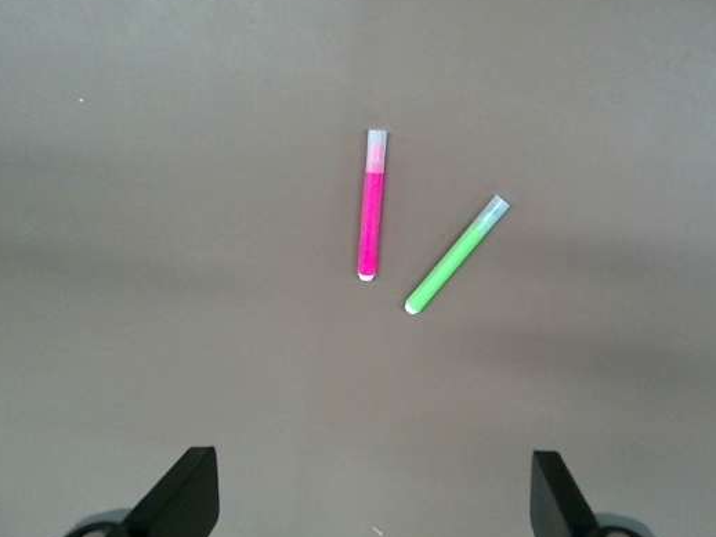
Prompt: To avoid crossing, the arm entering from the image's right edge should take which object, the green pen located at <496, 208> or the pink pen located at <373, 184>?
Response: The green pen.

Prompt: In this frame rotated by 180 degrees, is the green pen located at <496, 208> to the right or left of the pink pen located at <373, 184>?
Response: Left.

